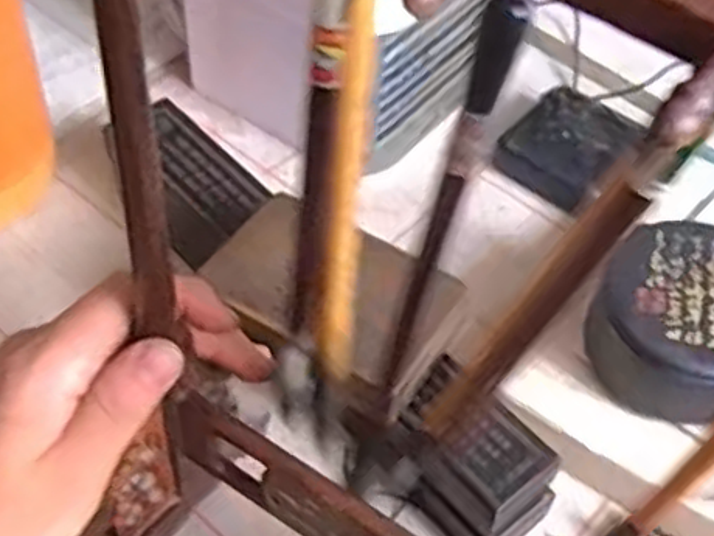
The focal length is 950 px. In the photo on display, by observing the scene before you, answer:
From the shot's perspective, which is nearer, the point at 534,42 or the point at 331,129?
the point at 331,129

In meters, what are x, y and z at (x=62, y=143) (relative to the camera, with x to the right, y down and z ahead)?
(-0.196, -0.082, 0.643)

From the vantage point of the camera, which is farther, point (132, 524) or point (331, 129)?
point (132, 524)

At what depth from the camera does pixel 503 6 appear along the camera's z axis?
181mm

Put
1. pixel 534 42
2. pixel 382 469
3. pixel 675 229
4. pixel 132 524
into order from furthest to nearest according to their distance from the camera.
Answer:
pixel 534 42
pixel 675 229
pixel 132 524
pixel 382 469

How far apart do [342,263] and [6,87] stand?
30.0 centimetres

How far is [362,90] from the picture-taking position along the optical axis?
24.6 cm

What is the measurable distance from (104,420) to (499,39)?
220 millimetres

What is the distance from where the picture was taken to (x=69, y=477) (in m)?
0.340

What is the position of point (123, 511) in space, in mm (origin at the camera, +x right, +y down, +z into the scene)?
(-101, 106, 410)

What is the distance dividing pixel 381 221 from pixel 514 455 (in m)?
0.221

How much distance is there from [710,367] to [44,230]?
16.12 inches

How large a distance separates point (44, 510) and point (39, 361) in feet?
0.176

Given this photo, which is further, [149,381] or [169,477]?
[169,477]

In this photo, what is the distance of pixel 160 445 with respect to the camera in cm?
39.9

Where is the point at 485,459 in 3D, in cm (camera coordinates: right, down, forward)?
(6.0, 8.9, 44.1)

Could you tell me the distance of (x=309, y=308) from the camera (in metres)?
0.326

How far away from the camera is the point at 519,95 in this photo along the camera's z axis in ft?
2.294

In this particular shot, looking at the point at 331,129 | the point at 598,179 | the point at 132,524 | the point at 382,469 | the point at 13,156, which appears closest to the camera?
the point at 331,129

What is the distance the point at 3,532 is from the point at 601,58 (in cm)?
54.9

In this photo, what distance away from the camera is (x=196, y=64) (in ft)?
2.177

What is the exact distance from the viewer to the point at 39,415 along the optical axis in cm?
33.5

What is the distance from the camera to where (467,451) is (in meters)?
0.438
